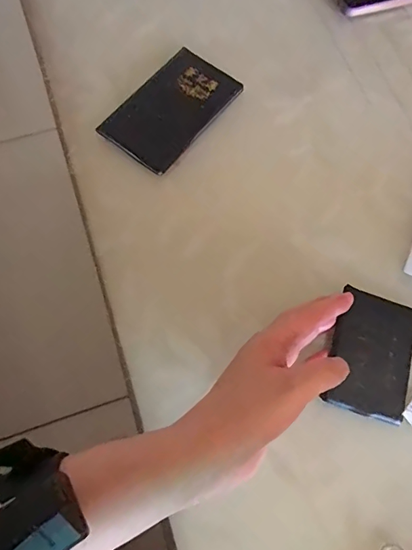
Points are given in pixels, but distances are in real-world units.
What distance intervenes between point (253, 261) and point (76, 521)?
231 millimetres

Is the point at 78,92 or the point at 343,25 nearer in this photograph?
the point at 78,92

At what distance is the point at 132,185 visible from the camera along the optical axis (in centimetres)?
39.2

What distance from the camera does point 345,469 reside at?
1.094 ft

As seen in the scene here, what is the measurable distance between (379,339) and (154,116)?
282 millimetres

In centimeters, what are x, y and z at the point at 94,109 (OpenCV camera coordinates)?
(-10.5, -15.6, 41.5)

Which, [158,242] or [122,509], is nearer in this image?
[122,509]

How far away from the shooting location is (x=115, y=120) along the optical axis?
1.360 ft

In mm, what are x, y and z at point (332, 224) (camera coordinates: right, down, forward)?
(113, -45, 392)

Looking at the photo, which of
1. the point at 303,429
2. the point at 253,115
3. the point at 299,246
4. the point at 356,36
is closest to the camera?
the point at 303,429

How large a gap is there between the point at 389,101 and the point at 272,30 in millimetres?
141

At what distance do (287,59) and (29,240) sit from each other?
89.7 centimetres

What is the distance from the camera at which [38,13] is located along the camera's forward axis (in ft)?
1.504

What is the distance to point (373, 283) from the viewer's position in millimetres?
374

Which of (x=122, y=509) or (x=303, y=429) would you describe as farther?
(x=303, y=429)

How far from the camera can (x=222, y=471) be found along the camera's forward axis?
0.826 feet

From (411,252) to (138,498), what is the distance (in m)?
0.295

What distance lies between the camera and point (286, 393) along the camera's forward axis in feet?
0.836

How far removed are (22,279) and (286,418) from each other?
103.3 centimetres

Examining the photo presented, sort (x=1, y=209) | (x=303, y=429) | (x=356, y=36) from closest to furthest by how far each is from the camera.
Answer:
(x=303, y=429), (x=356, y=36), (x=1, y=209)

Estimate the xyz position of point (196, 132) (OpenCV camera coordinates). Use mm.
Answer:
(-9, -134, 414)

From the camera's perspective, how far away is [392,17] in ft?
1.556

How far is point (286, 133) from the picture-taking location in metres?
0.415
